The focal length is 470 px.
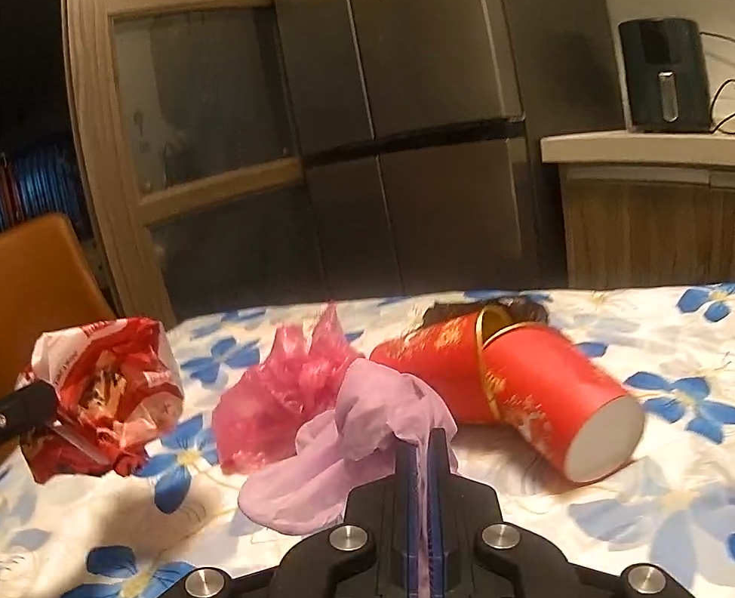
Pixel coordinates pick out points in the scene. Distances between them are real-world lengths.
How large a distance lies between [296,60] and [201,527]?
1248 millimetres

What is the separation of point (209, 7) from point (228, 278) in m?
0.822

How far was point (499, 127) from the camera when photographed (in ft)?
2.691

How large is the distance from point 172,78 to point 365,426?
4.358ft

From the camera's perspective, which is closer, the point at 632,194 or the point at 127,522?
the point at 127,522

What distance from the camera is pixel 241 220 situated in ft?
4.315

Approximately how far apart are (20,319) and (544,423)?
1.370m

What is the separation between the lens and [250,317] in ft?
1.986

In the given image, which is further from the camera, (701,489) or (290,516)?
(701,489)

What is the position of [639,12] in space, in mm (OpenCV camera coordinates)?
(762, -870, 1009)

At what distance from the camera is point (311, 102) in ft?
3.953

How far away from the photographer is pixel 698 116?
846 millimetres

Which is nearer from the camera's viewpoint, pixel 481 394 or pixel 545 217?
pixel 481 394

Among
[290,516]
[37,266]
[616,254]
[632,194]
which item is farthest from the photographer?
[37,266]

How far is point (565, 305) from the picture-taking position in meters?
0.463

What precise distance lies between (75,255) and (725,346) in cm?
145.0

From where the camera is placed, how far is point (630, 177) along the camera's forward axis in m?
0.768

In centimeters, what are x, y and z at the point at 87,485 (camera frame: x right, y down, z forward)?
(-21.3, 13.2, 28.3)

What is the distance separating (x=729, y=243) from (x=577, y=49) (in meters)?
0.621

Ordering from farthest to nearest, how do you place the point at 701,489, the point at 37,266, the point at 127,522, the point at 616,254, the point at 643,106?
the point at 37,266, the point at 643,106, the point at 616,254, the point at 127,522, the point at 701,489

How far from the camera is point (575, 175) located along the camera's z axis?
85.8 centimetres

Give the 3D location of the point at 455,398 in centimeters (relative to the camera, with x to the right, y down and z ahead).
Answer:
(4.9, 5.5, 25.4)

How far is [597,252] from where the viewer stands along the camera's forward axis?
87.9 cm
